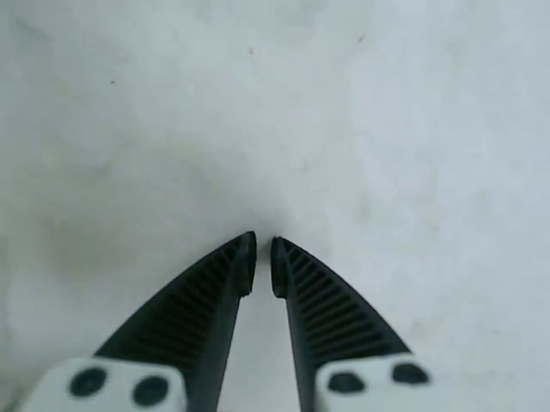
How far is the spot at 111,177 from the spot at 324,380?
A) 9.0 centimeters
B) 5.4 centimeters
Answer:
A)
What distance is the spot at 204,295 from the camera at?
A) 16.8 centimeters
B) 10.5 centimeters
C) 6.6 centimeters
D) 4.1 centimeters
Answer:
B)
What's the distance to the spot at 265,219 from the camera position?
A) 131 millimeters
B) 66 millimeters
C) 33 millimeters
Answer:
A)
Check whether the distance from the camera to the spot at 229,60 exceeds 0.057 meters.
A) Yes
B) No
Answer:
A)
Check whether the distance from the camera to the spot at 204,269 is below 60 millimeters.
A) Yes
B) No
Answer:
B)
